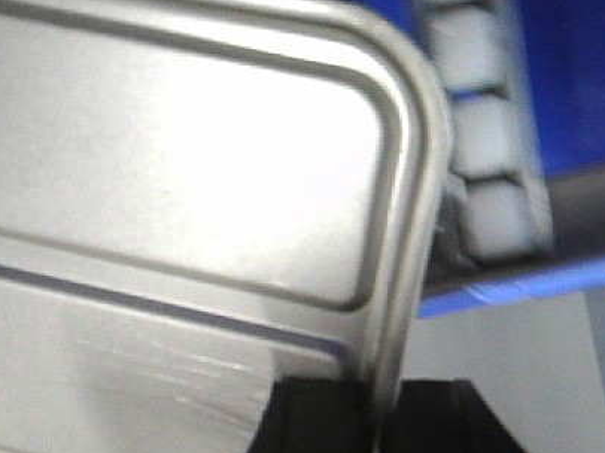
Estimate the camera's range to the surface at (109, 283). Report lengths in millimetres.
About 134 mm

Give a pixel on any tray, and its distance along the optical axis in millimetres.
(111, 169), 129 mm

